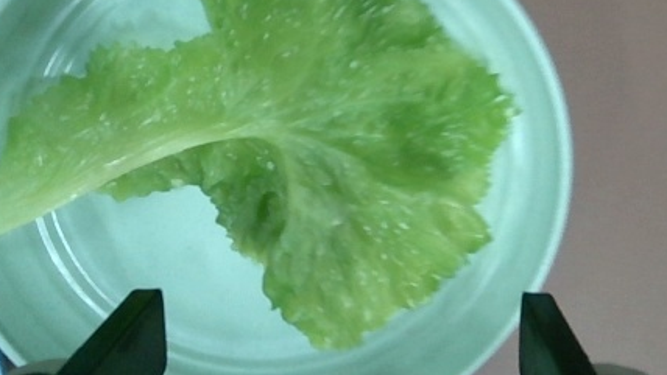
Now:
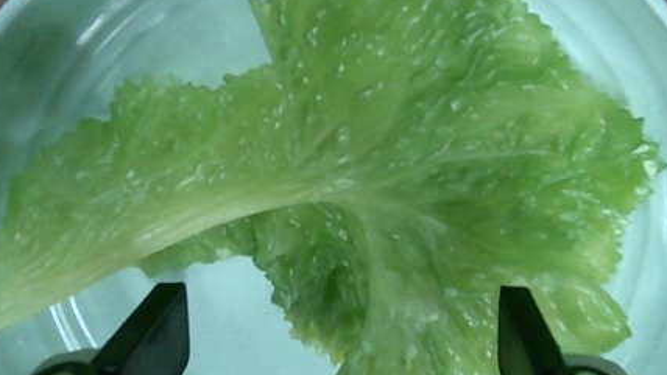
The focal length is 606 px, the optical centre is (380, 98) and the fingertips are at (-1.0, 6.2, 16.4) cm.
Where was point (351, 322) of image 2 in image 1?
[277, 235]
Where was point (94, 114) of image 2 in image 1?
[73, 72]
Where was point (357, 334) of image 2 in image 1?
[278, 238]
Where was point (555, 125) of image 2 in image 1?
[428, 78]
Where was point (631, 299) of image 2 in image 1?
[499, 217]
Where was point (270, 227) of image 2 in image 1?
[212, 158]
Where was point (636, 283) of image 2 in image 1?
[502, 204]
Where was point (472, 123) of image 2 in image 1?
[367, 77]
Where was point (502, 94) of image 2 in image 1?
[391, 56]
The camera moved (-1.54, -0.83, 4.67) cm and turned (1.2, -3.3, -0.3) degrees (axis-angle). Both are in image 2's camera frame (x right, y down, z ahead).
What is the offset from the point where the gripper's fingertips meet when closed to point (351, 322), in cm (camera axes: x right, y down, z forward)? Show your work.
In image 1: (277, 235)
Lens distortion: small
Corrected for the turn = (277, 235) rotated by (-1.2, 3.3, 0.3) degrees = (311, 247)
Parallax in y = 247 − 322 = -75 px
Pixels from centre = 247 − 98 = 149 px
Depth = (focal length × move down − pixels from centre × move ahead) / parallax = (606 × (-0.83) − 149 × 4.67) / (-75) = (-502.98 − 695.83) / (-75) = -1198.81 / (-75) = 16.0 cm
Right of the camera = (x − centre x) × depth / focal length = (351 − 380) × 16.0 / 606 = -0.8 cm
Down from the camera = (y − centre y) × depth / focal length = (322 − 98) × 16.0 / 606 = 5.9 cm
From the fingertips = (right, down, depth) − fingertips = (-0.8, 5.9, 16.0) − (-1.0, 6.2, 16.4) = (0.2, -0.3, -0.4) cm
Between the fingers? yes
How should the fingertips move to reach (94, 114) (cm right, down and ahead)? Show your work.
In image 1: (73, 72)
Lens distortion: small
Corrected for the turn = (73, 72) rotated by (-1.2, 3.3, 0.3) degrees = (116, 84)
Parallax in y = 84 − 114 = -30 px
Pixels from centre = 84 − 98 = -14 px
Depth = (focal length × move down − pixels from centre × move ahead) / parallax = (606 × (-0.83) − (-14) × 4.67) / (-30) = (-502.98 − (-65.38)) / (-30) = -437.6 / (-30) = 14.6 cm
Right of the camera = (x − centre x) × depth / focal length = (94 − 380) × 14.6 / 606 = -6.9 cm
Down from the camera = (y − centre y) × depth / focal length = (114 − 98) × 14.6 / 606 = 0.4 cm
From the fingertips = (right, down, depth) − fingertips = (-6.9, 0.4, 14.6) − (-1.0, 6.2, 16.4) = (-5.9, -5.8, -1.8) cm
Between the fingers? no
